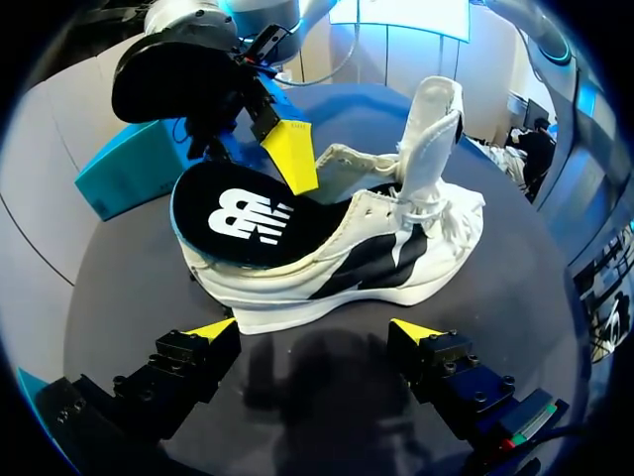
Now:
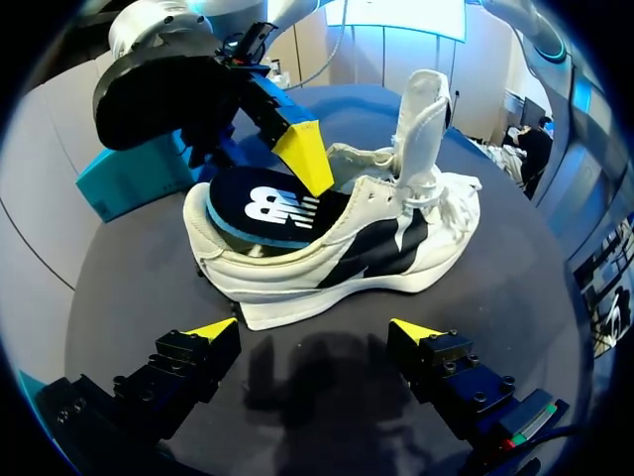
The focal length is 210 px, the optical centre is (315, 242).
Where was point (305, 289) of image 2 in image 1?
[297, 300]
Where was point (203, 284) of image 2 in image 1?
[197, 287]
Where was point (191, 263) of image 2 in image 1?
[185, 267]
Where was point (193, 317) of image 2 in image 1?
[192, 317]
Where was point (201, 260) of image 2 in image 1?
[192, 267]
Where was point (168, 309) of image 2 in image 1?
[164, 311]
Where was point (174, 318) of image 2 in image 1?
[173, 317]
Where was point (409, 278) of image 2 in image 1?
[405, 291]
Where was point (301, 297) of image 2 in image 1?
[293, 307]
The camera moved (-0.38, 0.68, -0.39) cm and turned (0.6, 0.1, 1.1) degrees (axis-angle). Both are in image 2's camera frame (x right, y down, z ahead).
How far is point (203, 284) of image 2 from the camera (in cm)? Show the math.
Same point in image 1: (197, 287)
Lens distortion: too large to triangulate
Depth by eye ≈ 20.7 cm
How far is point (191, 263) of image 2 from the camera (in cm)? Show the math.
Same point in image 1: (185, 267)
Lens distortion: too large to triangulate
Depth by eye ≈ 22.5 cm
